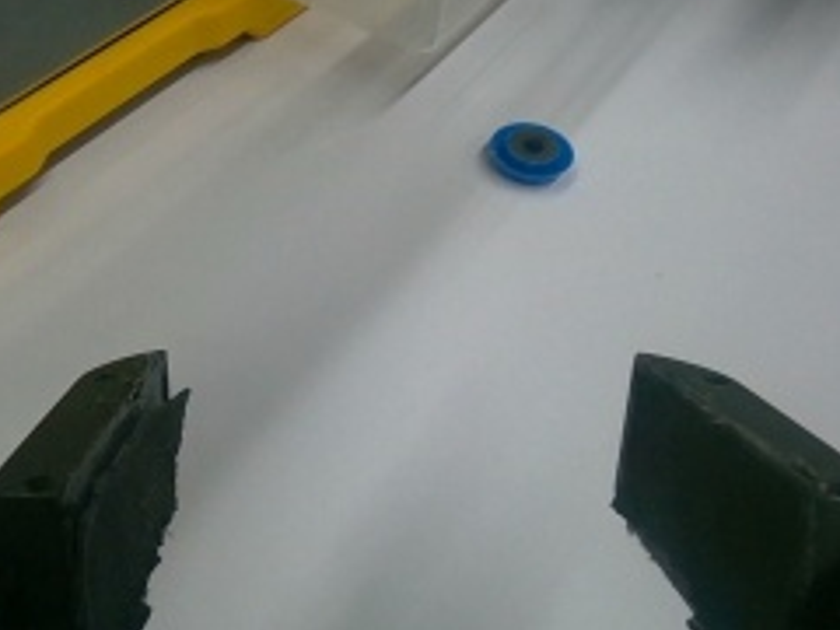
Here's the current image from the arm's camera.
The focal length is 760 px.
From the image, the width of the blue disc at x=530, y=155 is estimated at 3.0cm.
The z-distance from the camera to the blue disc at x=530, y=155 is 26.6cm.
